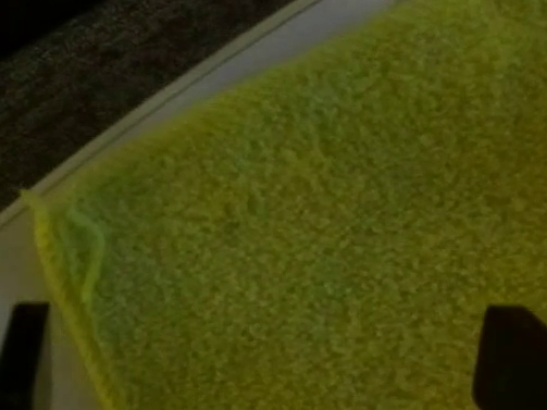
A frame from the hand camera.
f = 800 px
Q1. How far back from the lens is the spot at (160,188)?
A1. 18.0cm

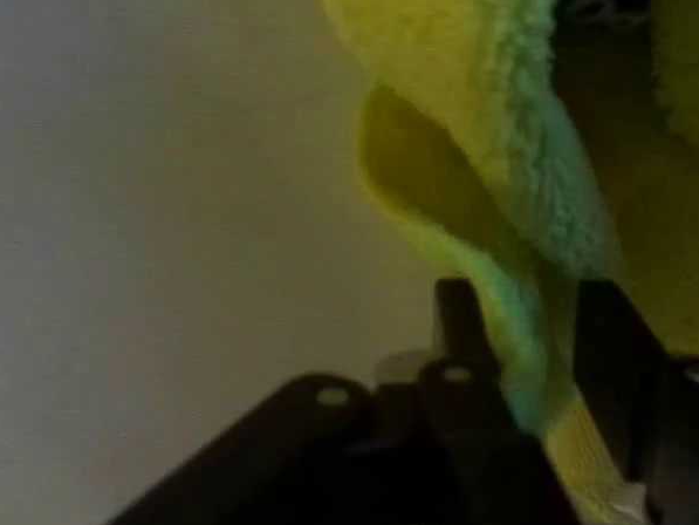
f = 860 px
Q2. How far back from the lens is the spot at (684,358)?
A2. 13.1cm

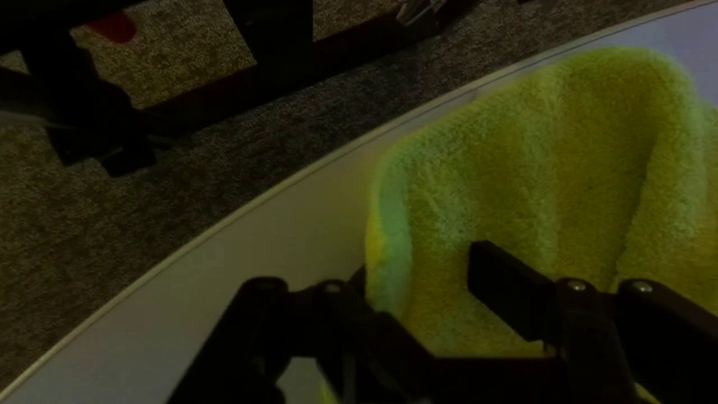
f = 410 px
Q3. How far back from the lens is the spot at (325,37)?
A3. 81.2cm

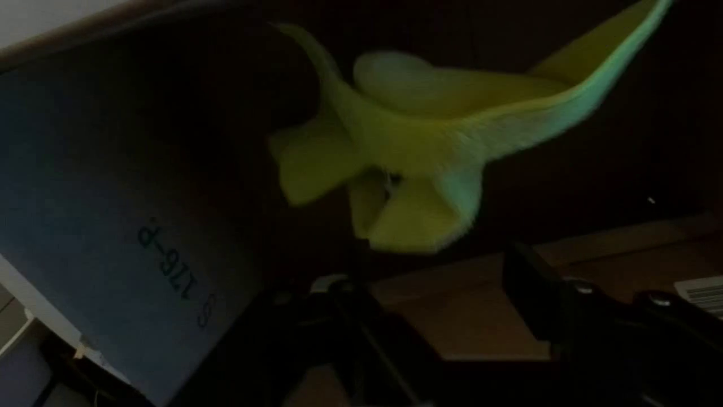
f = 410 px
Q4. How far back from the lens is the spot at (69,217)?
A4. 25.1cm

